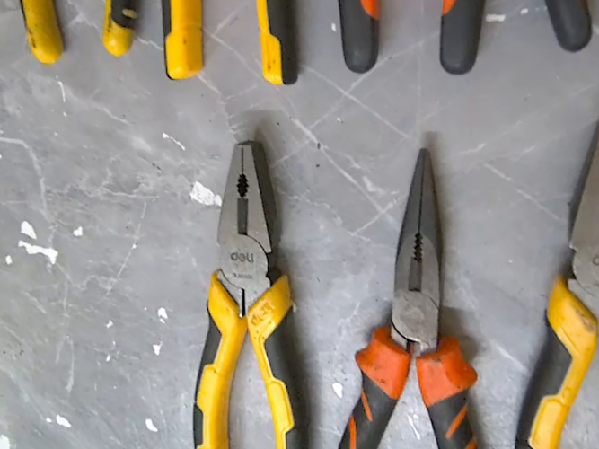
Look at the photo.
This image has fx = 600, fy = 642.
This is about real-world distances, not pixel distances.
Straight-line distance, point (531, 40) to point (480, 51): 1.7 cm.
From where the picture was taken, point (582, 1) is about 18.7 cm away.
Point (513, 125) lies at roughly 21.5 cm from the camera.
